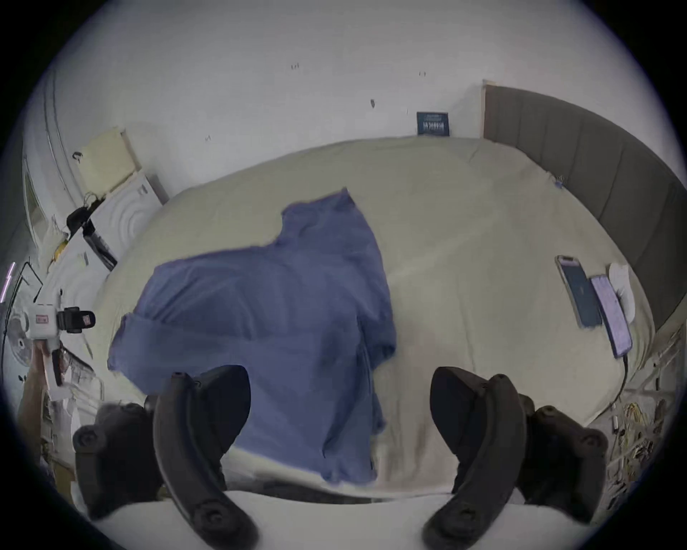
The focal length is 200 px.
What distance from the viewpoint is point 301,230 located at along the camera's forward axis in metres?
0.377

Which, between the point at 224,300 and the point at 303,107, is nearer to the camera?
the point at 224,300

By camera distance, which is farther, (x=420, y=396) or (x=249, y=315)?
(x=249, y=315)

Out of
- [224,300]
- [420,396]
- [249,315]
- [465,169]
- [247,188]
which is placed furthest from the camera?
[247,188]

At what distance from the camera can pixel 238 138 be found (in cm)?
88.6

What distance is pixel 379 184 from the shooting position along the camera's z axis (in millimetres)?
463

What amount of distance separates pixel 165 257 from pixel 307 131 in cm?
88.8

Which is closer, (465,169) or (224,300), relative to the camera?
(224,300)

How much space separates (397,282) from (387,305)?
4.3cm

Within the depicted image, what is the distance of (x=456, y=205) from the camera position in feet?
1.173

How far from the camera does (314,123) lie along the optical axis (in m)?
0.851

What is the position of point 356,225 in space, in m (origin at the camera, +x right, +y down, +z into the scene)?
(0.023, -0.089, 0.351)

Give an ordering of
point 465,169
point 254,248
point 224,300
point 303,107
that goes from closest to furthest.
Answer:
1. point 224,300
2. point 254,248
3. point 465,169
4. point 303,107

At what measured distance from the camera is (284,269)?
1.059 feet

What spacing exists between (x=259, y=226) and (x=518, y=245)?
0.531 meters

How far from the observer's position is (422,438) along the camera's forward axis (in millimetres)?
154

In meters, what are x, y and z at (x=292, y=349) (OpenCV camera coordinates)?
(-0.062, 0.091, 0.235)

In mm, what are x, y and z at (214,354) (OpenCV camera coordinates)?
(-178, 108, 231)

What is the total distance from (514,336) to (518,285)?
8.5cm

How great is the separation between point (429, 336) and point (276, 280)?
0.777ft

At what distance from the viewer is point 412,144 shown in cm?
67.4

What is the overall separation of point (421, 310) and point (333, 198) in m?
0.290

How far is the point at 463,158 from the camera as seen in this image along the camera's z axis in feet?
1.670
